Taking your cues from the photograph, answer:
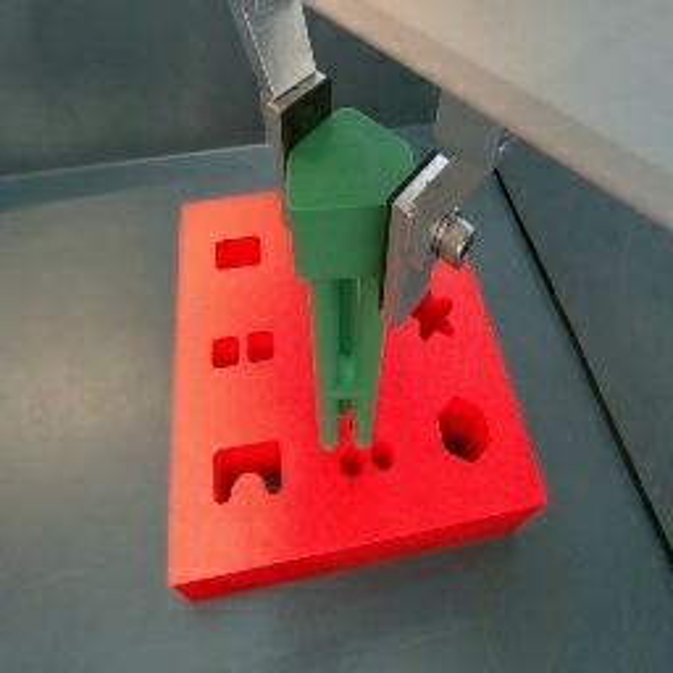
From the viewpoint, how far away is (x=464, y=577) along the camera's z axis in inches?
10.89

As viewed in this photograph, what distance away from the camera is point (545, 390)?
1.113 feet

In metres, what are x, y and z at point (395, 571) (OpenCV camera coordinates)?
(0.045, 0.120, 0.277)

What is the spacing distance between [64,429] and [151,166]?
9.01 inches

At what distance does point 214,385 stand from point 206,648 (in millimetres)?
124

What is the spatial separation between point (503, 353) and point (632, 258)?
0.11 meters

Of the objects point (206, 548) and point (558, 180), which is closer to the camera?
point (206, 548)

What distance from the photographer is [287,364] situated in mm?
284

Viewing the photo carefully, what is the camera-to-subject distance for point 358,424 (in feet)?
0.72

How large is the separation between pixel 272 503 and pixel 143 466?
4.65 inches

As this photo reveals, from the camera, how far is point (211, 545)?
0.764 ft

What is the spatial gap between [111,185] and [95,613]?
31.0cm

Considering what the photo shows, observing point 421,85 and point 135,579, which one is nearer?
point 135,579

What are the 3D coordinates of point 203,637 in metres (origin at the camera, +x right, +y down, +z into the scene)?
(-0.079, 0.143, 0.257)

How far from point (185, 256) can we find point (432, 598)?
260 millimetres

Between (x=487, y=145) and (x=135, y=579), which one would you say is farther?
(x=135, y=579)

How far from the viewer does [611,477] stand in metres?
0.31

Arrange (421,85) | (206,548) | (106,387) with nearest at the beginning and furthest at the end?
(206,548), (106,387), (421,85)

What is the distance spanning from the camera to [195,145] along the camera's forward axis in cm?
44.5

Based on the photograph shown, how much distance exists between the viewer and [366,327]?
0.550 feet

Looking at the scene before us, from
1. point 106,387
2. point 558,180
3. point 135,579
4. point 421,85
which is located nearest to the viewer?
point 135,579

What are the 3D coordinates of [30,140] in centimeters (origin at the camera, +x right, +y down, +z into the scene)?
(-30.0, -14.7, 40.8)

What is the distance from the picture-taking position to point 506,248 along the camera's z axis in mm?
405
